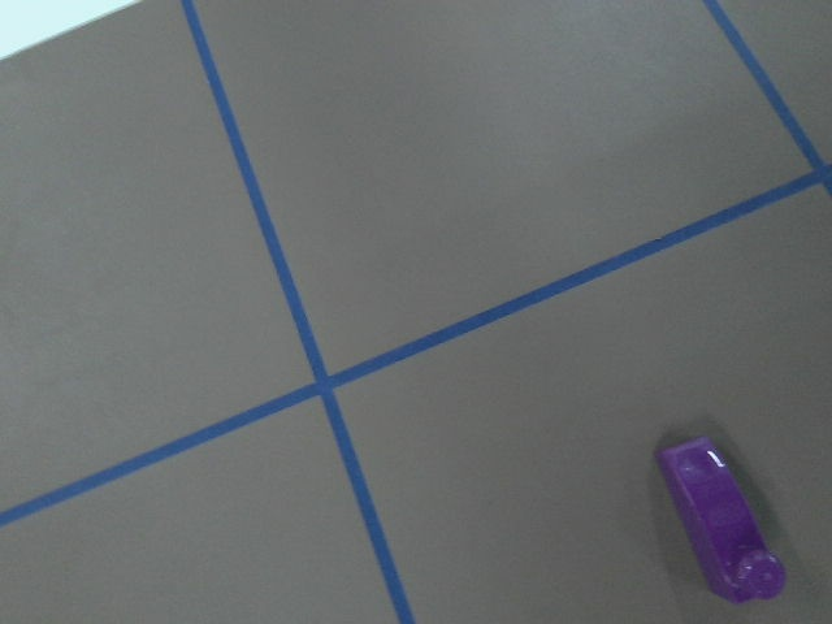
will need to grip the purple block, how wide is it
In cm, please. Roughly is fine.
About 4cm.
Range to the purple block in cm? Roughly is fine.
About 35cm.
